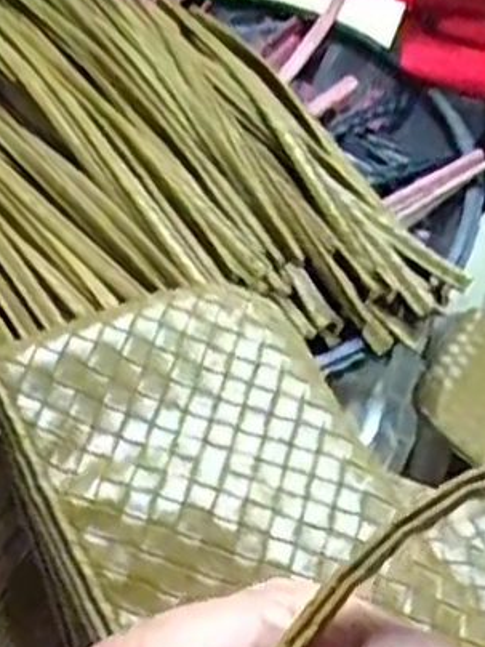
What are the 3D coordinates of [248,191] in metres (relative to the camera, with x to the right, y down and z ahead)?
(0.003, -0.071, 0.574)

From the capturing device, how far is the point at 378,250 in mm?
561

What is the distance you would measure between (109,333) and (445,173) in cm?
35.2

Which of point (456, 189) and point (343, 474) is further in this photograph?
point (456, 189)

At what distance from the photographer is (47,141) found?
0.592m

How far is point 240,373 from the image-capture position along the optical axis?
13.80 inches

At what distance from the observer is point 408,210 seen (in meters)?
0.645

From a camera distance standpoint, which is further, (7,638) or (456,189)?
(456,189)

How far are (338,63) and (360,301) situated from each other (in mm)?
295

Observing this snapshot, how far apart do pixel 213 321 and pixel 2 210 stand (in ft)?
0.820

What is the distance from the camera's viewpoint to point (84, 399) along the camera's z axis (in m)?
0.331

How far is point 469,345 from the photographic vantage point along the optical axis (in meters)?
0.726

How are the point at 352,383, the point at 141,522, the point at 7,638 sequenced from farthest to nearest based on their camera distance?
the point at 352,383 → the point at 7,638 → the point at 141,522

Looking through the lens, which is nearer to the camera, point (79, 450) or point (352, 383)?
point (79, 450)

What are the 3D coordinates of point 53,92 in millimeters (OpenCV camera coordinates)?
(-110, -134, 613)

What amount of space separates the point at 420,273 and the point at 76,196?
18.7 cm

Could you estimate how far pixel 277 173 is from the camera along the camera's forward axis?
58.5 centimetres

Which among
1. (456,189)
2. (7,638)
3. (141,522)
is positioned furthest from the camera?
(456,189)

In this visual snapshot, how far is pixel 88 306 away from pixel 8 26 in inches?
9.43

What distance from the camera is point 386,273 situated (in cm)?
55.7

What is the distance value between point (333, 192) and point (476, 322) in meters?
0.203

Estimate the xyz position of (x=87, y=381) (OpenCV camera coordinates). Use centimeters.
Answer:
(-5.0, 1.9, 33.4)

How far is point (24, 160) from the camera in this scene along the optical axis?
23.17 inches
